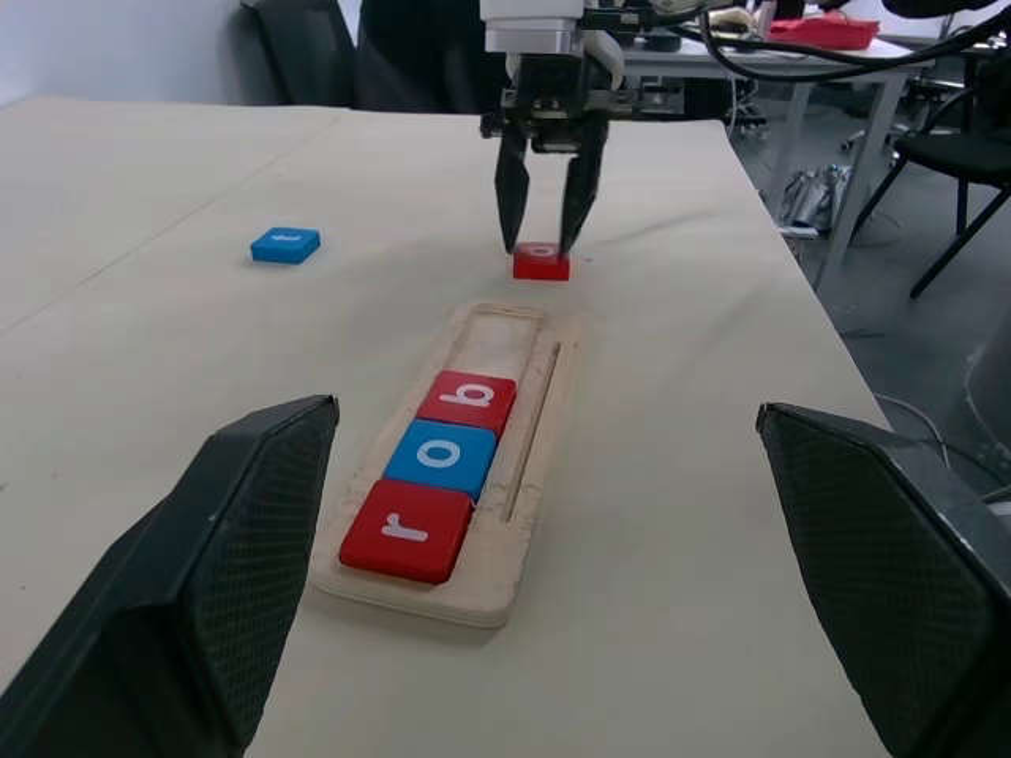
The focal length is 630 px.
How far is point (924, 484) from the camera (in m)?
0.07
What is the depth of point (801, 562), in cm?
9.2
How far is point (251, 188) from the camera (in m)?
0.48
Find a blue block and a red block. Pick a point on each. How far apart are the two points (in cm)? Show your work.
Blue block: pixel (447, 457), depth ≈ 21.3 cm
Red block: pixel (408, 528), depth ≈ 18.6 cm
Difference in the image plane ≈ 2.0 cm
Depth difference = 21.3 − 18.6 = 2.7 cm
Total distance = √(difference in the image plane² + depth difference²) = √(2.0² + 2.7²) = 3.4 cm
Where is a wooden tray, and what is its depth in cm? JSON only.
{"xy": [528, 346], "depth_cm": 28.7}
